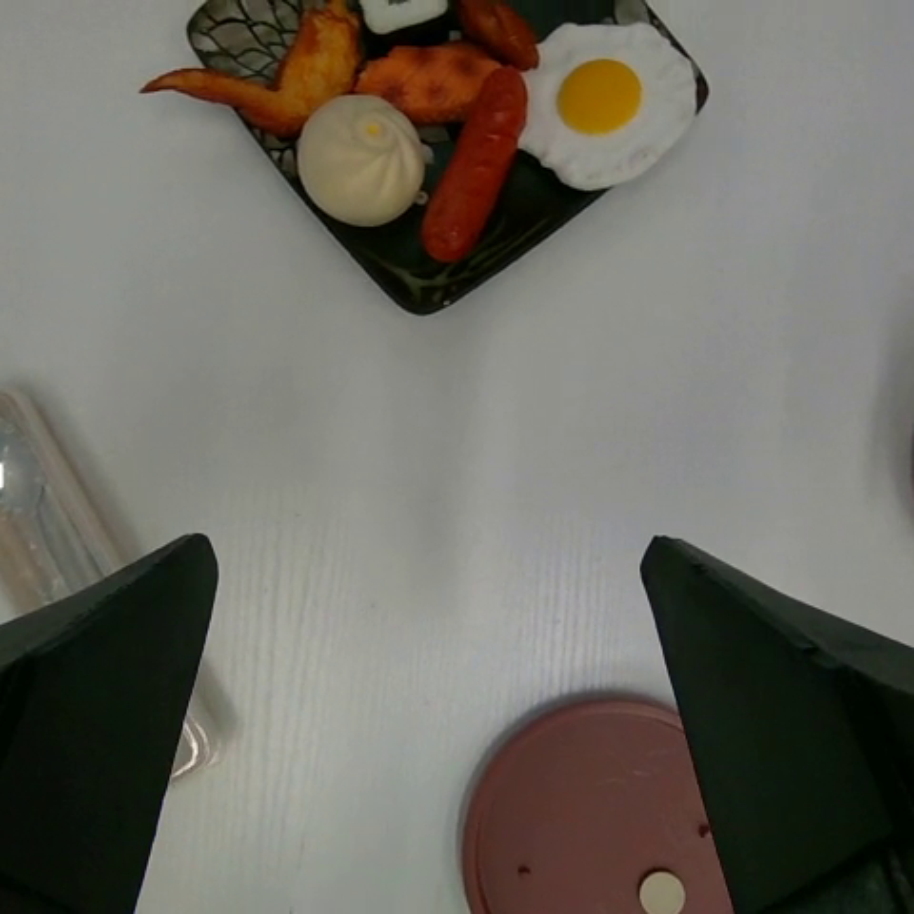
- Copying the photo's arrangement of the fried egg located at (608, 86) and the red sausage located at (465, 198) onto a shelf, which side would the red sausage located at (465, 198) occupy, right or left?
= left
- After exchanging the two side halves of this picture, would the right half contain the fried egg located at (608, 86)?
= no
